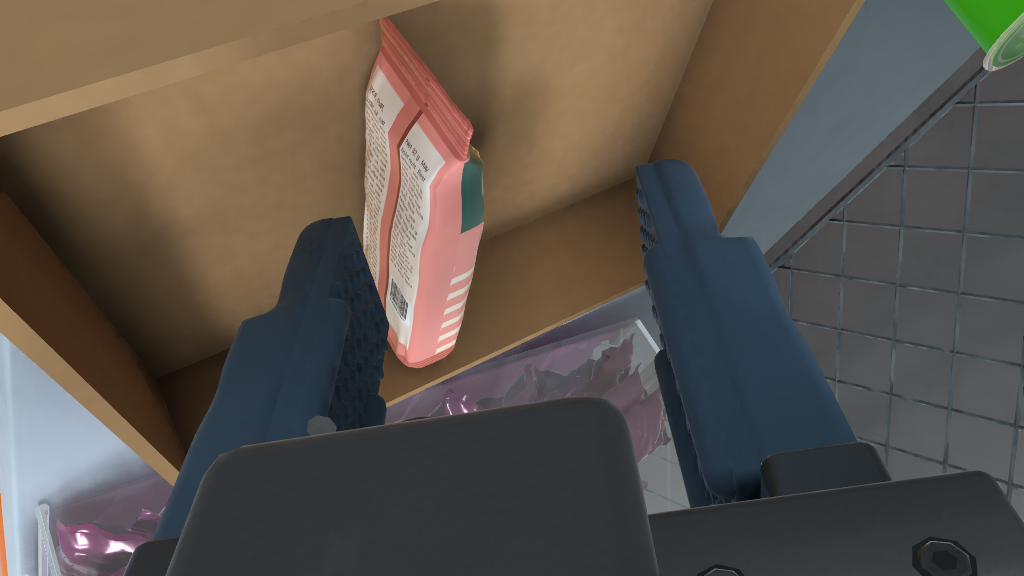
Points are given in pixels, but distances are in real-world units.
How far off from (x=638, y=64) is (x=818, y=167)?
0.226 m

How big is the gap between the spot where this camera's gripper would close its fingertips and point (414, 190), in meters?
0.039

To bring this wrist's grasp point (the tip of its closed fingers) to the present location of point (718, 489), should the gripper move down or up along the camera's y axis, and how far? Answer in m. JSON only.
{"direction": "down", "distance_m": 0.030}

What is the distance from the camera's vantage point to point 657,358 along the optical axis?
138 millimetres

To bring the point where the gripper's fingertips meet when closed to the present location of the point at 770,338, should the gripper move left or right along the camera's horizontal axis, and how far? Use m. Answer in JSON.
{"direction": "right", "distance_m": 0.035}

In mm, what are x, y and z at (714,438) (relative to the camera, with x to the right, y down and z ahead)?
(24, 18, 92)

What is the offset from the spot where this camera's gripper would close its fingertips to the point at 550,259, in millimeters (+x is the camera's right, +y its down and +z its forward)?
(16, -3, 134)

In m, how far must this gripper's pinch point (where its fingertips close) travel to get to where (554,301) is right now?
0.127

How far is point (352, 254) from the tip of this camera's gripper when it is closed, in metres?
0.030

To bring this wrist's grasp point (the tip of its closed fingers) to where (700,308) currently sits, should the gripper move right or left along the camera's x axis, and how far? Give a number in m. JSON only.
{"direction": "right", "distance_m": 0.028}

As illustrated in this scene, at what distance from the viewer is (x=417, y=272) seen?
209 millimetres

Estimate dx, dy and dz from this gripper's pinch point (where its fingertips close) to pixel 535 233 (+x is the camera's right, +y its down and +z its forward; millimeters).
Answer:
(10, -13, 138)

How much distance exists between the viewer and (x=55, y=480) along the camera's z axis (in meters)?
0.288

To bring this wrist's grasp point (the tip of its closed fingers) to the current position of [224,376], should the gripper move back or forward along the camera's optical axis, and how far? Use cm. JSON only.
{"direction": "back", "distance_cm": 4.0}

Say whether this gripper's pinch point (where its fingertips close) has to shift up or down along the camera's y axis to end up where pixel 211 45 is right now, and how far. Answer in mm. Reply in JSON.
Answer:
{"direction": "up", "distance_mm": 26}

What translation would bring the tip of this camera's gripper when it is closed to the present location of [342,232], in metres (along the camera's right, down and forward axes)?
(-0.030, -0.003, -0.011)

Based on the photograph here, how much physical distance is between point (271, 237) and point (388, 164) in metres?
0.049

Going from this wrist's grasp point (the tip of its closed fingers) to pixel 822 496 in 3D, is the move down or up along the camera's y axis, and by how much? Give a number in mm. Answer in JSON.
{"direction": "down", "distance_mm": 26}

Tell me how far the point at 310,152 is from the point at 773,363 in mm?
141

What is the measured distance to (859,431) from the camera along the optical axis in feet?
2.344
